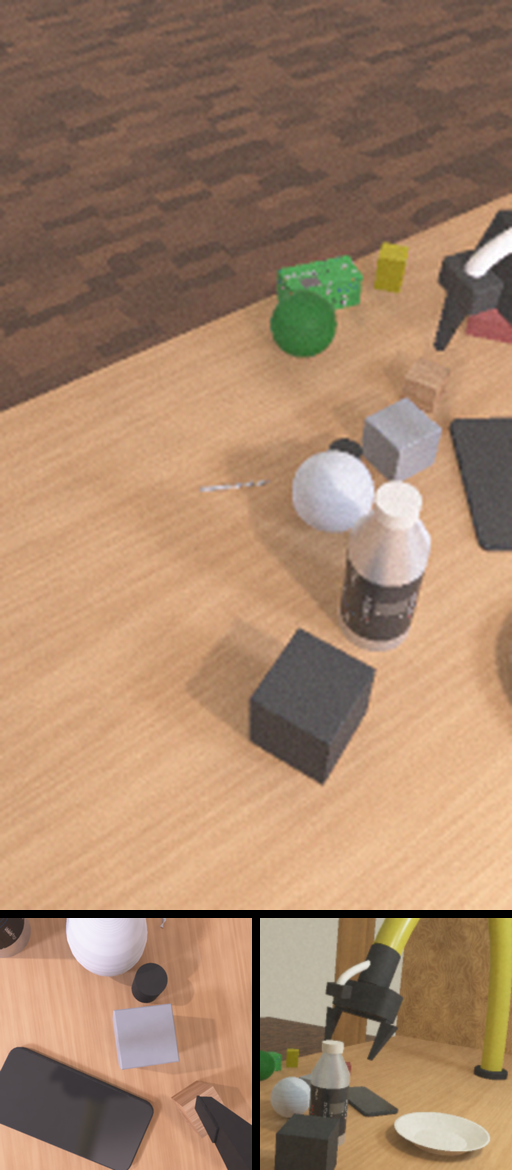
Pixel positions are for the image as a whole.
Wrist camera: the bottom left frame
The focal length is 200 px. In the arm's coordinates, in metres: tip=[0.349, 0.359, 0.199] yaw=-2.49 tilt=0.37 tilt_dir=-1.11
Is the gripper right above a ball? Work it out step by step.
Ball: at (107, 943)
Going straight down, the gripper lands at: (99, 1074)
Gap right in the image ≈ 0.006 m
Gap up in the image ≈ 0.099 m
Image right, in the arm's axes = (cos(yaw), sin(yaw)) = (cos(-2.49), sin(-2.49)) = (-0.795, -0.606)
Image up, in the arm's axes = (-sin(yaw), cos(yaw)) = (0.606, -0.795)
Move = gap right × image right + gap up × image up = 0.006 × (-0.795, -0.606) + 0.099 × (0.606, -0.795) = (0.055, -0.082) m
Target = tip + move = (0.349, 0.359) + (0.055, -0.082) = (0.404, 0.277) m
Distance to move = √(0.055² + (-0.082)²) = 0.099 m
Lined up (within 0.02 m)? 0.099 ≥ 0.02, so no
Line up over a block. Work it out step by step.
Block: at (145, 1036)
Going straight down, the gripper lands at: (99, 1074)
Gap right in the image ≈ 0.037 m
Gap up in the image ≈ 0.035 m
Image right, in the arm's axes = (cos(yaw), sin(yaw)) = (cos(-2.49), sin(-2.49)) = (-0.795, -0.606)
Image up, in the arm's axes = (-sin(yaw), cos(yaw)) = (0.606, -0.795)
Move = gap right × image right + gap up × image up = 0.037 × (-0.795, -0.606) + 0.035 × (0.606, -0.795) = (-0.008, -0.050) m
Target = tip + move = (0.349, 0.359) + (-0.008, -0.050) = (0.341, 0.309) m
Distance to move = √((-0.008)² + (-0.050)²) = 0.051 m
Lined up before moving (within 0.02 m)? 0.051 ≥ 0.02, so no
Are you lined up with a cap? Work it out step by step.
Cap: at (149, 982)
Going straight down, the gripper lands at: (99, 1074)
Gap right in the image ≈ 0.042 m
Gap up in the image ≈ 0.083 m
Image right, in the arm's axes = (cos(yaw), sin(yaw)) = (cos(-2.49), sin(-2.49)) = (-0.795, -0.606)
Image up, in the arm's axes = (-sin(yaw), cos(yaw)) = (0.606, -0.795)
Move = gap right × image right + gap up × image up = 0.042 × (-0.795, -0.606) + 0.083 × (0.606, -0.795) = (0.017, -0.091) m
Target = tip + move = (0.349, 0.359) + (0.017, -0.091) = (0.366, 0.268) m
Distance to move = √(0.017² + (-0.091)²) = 0.093 m
Lined up (within 0.02 m)? 0.093 ≥ 0.02, so no
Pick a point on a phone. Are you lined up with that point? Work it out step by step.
Phone: at (71, 1109)
Going straight down, the gripper lands at: (99, 1074)
Gap right in the image ≈ -0.025 m
Gap up in the image ≈ -0.033 m
Image right, in the arm's axes = (cos(yaw), sin(yaw)) = (cos(-2.49), sin(-2.49)) = (-0.795, -0.606)
Image up, in the arm's axes = (-sin(yaw), cos(yaw)) = (0.606, -0.795)
Move = gap right × image right + gap up × image up = -0.025 × (-0.795, -0.606) + (-0.033) × (0.606, -0.795) = (0.000, 0.041) m
Target = tip + move = (0.349, 0.359) + (0.000, 0.041) = (0.349, 0.400) m
Distance to move = √(0.000² + 0.041²) = 0.041 m
Lined up (within 0.02 m)? 0.041 ≥ 0.02, so no
